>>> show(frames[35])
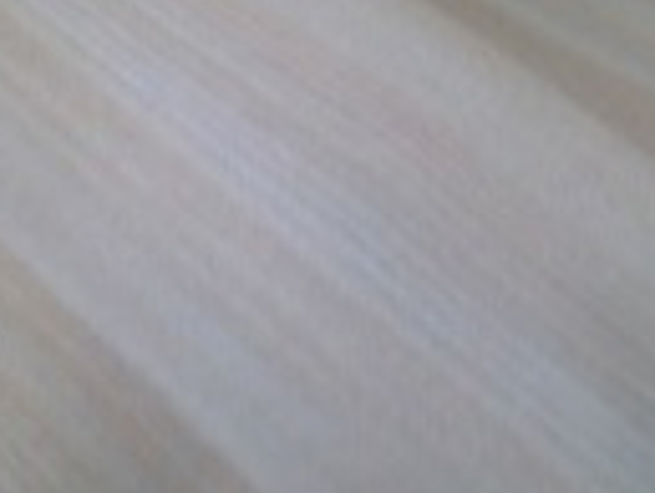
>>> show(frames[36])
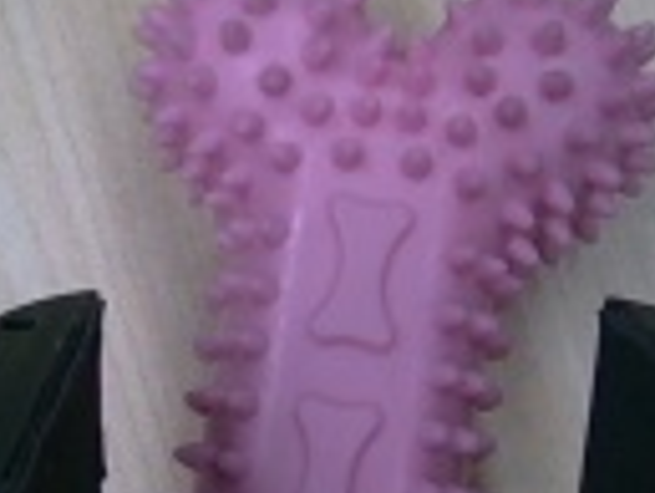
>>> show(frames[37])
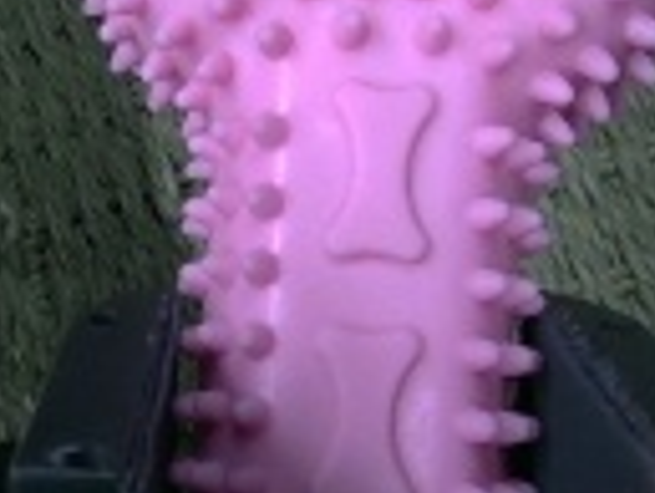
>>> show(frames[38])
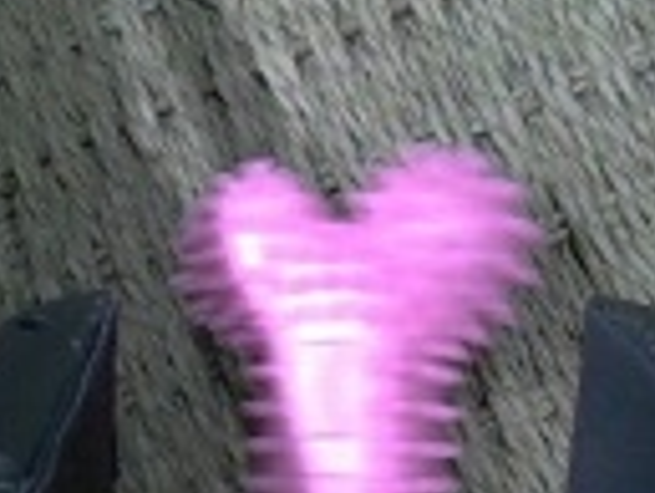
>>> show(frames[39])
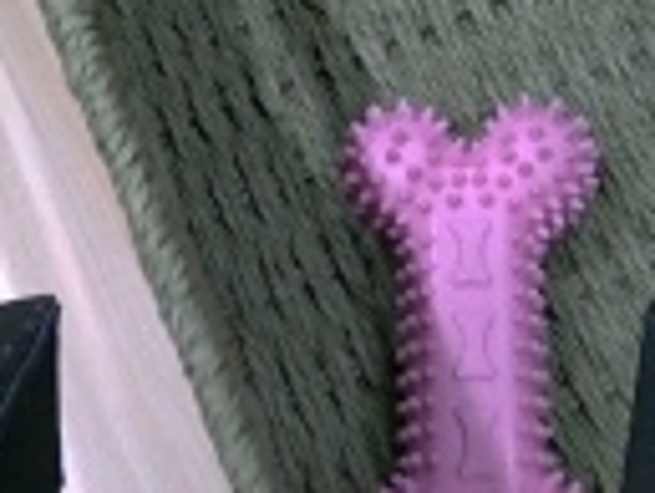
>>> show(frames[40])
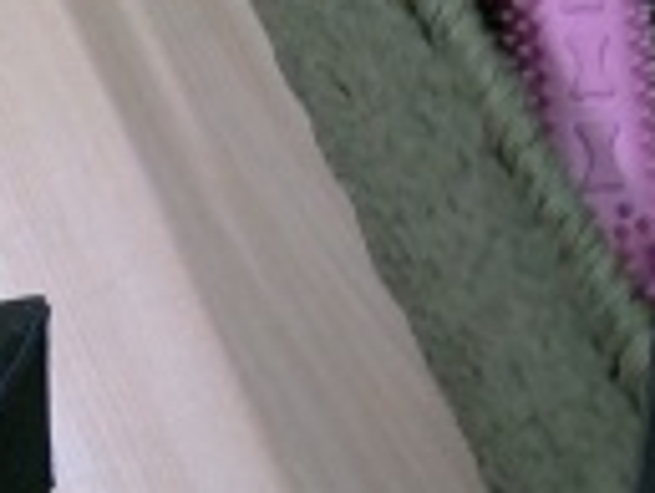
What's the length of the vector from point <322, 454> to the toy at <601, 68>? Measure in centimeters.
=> 10.3 centimeters
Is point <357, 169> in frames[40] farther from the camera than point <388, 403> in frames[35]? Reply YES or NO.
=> YES
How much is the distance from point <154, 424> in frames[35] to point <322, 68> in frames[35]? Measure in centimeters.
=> 6.2 centimeters
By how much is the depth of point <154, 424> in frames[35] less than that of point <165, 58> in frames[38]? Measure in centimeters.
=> 7.3 centimeters
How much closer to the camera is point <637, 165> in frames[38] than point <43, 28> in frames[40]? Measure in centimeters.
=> 8.9 centimeters
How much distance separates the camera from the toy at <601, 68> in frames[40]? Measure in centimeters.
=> 23.9 centimeters
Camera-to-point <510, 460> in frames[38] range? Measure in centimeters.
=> 19.3 centimeters
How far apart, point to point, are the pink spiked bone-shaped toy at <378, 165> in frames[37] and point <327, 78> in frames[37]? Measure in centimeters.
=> 0.8 centimeters
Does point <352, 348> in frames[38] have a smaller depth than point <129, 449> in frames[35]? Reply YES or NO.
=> NO
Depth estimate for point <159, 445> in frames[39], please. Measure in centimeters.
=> 26.7 centimeters
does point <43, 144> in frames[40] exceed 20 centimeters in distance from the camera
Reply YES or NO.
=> YES
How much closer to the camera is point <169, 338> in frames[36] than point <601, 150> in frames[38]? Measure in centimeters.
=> 6.1 centimeters
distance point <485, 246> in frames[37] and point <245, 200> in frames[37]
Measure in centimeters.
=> 1.8 centimeters
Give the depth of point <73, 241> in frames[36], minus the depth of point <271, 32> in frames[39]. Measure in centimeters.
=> -14.9 centimeters
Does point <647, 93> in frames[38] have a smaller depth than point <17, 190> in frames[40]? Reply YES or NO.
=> YES
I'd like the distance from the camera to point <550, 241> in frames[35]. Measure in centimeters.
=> 15.4 centimeters
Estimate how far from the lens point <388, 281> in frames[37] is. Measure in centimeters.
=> 8.1 centimeters
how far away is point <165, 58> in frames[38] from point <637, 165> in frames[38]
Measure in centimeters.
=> 8.9 centimeters
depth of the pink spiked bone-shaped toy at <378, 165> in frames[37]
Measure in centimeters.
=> 8.2 centimeters
